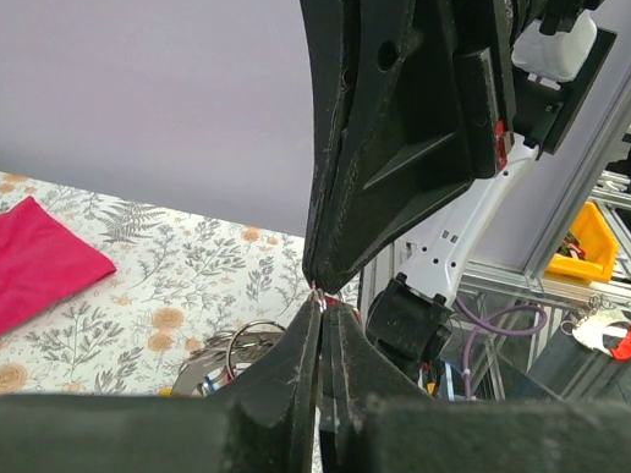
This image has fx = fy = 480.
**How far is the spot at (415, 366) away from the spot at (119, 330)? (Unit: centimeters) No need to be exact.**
36cm

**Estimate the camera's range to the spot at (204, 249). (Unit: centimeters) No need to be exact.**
75cm

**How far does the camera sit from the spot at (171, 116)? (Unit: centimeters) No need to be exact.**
79cm

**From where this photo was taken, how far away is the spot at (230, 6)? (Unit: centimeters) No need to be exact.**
69cm

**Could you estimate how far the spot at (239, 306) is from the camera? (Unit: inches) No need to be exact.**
26in

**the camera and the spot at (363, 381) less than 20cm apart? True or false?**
true

